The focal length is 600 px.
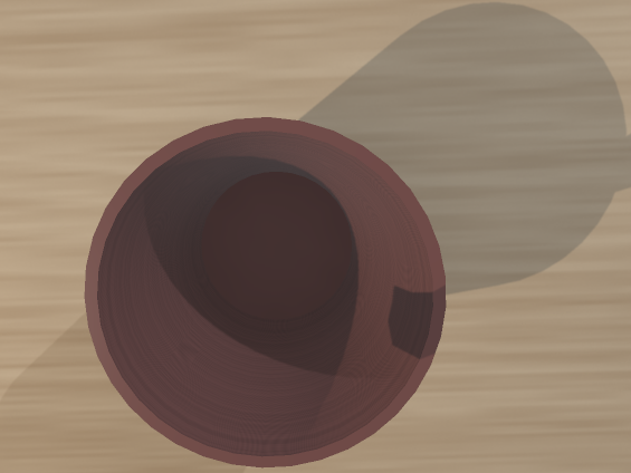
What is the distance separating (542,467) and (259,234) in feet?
0.463

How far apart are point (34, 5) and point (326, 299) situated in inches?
5.59

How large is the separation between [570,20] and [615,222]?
0.235ft

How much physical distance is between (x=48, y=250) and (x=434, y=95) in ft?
0.485

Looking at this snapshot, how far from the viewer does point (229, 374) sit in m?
0.175

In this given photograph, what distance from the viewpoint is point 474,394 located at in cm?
22.5

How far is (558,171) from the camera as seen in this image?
213 millimetres

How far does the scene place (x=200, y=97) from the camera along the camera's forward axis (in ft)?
0.674

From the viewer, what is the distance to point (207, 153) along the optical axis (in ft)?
0.476

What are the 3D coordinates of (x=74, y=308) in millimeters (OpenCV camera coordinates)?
(-89, 27, 216)

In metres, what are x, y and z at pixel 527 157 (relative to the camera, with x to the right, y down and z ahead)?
(0.074, -0.027, 0.212)

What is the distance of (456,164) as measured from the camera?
0.694ft

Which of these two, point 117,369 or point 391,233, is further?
point 391,233

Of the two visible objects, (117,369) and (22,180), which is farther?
(22,180)

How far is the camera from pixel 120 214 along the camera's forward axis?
136mm

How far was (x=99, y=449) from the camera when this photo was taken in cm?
22.5
